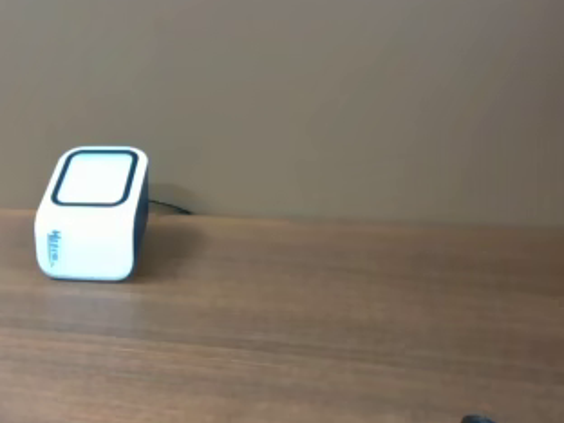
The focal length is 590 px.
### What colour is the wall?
Plain greyish brown

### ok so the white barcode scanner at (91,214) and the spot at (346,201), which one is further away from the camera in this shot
The spot at (346,201).

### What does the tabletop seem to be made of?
It seems to be made of wood or a wood-look laminate.

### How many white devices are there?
One

